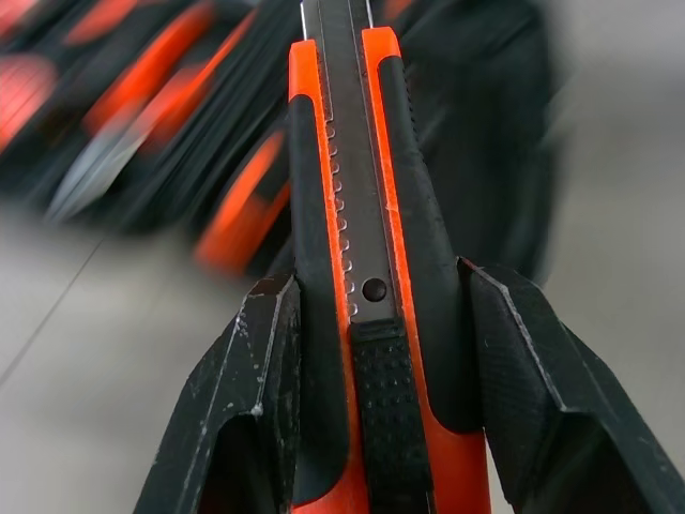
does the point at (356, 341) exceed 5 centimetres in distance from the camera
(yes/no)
Yes.
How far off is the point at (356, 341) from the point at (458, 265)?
About 2.9 centimetres.
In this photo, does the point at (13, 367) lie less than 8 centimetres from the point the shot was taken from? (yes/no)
No.
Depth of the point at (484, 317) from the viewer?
About 7.8 centimetres.
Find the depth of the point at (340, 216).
About 9.7 centimetres.
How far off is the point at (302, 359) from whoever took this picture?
About 8.3 centimetres.
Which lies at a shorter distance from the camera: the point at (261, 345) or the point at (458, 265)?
The point at (261, 345).
